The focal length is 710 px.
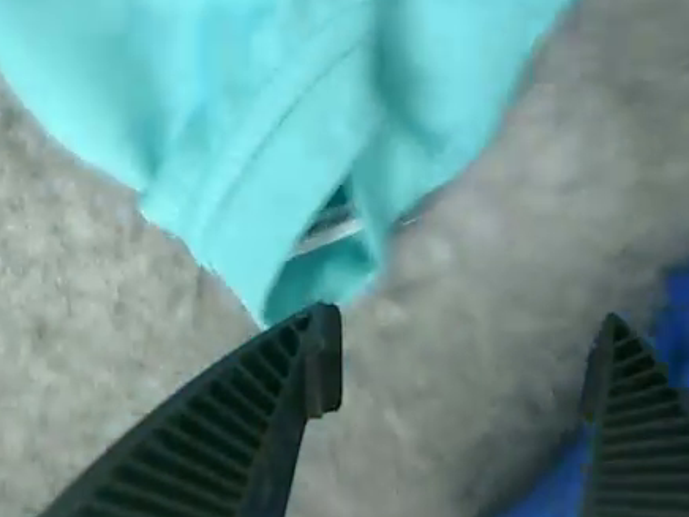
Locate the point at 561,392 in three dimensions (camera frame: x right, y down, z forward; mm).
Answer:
(71, 44, 232)

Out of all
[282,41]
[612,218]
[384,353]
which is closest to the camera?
[282,41]

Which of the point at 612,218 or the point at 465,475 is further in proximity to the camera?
the point at 465,475

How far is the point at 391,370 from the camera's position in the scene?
231mm

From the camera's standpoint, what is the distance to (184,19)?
0.186 metres

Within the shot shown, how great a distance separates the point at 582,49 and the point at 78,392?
0.618 feet

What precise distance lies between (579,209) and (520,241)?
19 millimetres

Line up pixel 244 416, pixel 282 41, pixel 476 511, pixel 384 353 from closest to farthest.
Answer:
pixel 244 416 → pixel 282 41 → pixel 384 353 → pixel 476 511

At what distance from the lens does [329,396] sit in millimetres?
125

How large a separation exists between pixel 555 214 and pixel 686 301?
1.73 inches

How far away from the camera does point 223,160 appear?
0.186m

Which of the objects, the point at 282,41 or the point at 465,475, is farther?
the point at 465,475

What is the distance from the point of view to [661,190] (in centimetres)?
19.9

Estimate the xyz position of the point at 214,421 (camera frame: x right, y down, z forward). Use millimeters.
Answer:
(-18, 22, 102)

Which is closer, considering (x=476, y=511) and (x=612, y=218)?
(x=612, y=218)

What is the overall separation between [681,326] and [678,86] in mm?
68

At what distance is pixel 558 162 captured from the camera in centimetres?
19.8

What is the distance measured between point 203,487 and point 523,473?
0.182 meters

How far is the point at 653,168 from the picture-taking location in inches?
7.75

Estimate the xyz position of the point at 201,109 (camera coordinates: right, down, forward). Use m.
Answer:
(-0.038, -0.040, 0.192)

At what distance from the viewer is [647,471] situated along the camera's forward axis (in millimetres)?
88

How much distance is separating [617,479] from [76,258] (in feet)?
0.578

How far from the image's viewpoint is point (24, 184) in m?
0.209
